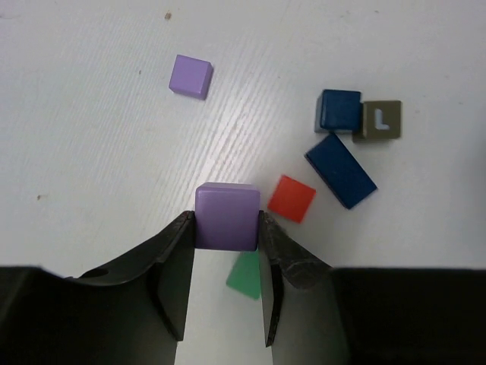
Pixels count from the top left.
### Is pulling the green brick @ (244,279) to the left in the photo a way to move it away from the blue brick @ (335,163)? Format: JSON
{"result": "yes"}

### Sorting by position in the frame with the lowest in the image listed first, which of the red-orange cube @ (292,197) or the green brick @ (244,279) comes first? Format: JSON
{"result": "the green brick"}

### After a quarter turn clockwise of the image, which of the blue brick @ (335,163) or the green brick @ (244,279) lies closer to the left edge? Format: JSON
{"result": "the green brick"}

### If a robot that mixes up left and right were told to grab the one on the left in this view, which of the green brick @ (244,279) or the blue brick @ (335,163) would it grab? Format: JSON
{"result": "the blue brick"}

